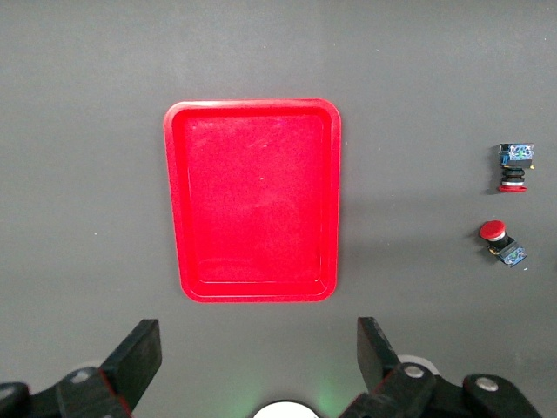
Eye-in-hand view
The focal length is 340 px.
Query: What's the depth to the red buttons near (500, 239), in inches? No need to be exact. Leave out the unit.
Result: 22
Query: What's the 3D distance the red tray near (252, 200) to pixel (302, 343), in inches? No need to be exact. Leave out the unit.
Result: 11
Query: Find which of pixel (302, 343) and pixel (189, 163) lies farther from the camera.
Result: pixel (302, 343)
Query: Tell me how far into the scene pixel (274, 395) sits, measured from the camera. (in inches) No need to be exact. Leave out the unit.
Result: 26
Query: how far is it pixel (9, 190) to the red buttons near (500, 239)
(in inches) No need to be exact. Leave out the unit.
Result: 32
